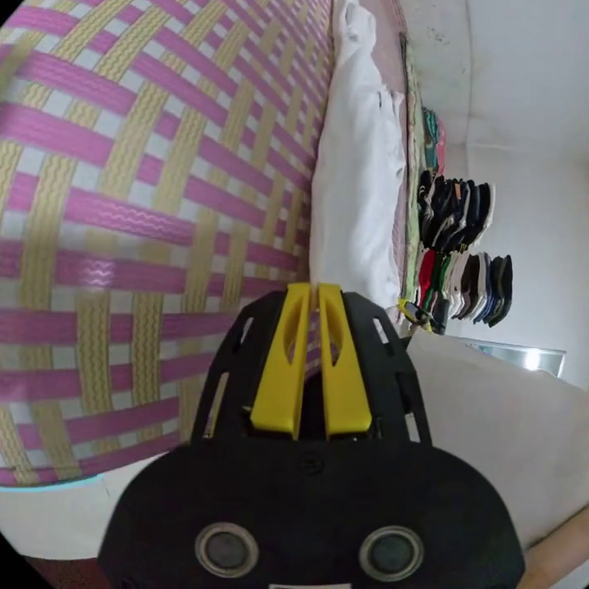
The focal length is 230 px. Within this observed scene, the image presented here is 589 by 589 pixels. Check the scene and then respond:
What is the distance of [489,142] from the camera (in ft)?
6.025

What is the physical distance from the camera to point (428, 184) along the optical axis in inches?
46.64

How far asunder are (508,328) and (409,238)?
87.57 inches

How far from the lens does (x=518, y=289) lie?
1.897m

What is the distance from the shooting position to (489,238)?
2044 mm

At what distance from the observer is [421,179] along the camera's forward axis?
1.233 meters

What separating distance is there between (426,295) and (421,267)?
18.4cm

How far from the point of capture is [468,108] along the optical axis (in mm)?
1505

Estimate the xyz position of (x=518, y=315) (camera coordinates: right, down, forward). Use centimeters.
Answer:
(265.7, 29.2, 191.0)

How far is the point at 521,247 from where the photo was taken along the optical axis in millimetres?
1829

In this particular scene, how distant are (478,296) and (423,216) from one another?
623mm

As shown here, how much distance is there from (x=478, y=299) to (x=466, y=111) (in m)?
2.257

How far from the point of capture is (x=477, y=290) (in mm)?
1056

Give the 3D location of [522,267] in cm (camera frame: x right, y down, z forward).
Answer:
(267.3, -28.7, 184.1)

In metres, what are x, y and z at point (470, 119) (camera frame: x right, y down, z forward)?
(1.953, -2.014, 1.640)

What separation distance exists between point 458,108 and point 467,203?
1.637 metres

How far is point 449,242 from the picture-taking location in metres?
1.526
